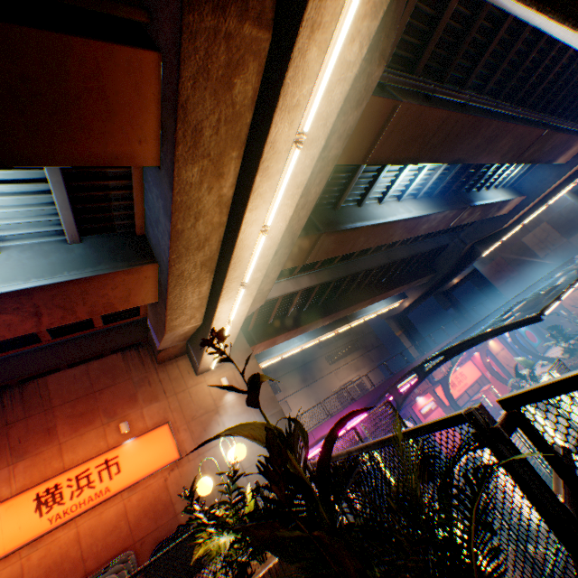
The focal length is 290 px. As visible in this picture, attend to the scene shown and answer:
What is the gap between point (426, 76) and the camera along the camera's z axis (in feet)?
34.3

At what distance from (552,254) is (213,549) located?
145ft

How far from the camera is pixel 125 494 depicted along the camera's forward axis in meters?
11.2

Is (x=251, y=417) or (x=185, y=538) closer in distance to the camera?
(x=185, y=538)

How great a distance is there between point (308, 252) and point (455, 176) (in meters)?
12.8

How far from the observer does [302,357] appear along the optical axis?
46469 mm

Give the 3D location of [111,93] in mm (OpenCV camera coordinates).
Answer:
(-2994, -3298, 4875)

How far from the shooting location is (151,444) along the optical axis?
12.3 meters

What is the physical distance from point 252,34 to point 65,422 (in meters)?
14.8

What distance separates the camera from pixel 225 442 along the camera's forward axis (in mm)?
13461

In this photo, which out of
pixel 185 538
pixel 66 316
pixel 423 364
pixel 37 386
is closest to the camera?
pixel 185 538

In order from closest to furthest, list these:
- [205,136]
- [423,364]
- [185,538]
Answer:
[185,538] → [205,136] → [423,364]

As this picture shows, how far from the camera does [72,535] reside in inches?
400

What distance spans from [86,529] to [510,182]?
3537 centimetres

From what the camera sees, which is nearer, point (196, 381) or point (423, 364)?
point (196, 381)

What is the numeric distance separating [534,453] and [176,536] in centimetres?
977

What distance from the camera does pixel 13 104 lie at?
437cm

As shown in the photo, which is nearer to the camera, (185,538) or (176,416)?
(185,538)

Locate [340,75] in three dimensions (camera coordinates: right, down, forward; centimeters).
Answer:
(91, -379, 513)

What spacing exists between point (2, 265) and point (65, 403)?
7764mm

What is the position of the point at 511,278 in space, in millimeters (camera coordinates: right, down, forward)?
(28935, -1350, 37562)

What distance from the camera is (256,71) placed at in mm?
4969

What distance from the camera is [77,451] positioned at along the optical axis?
11484 millimetres
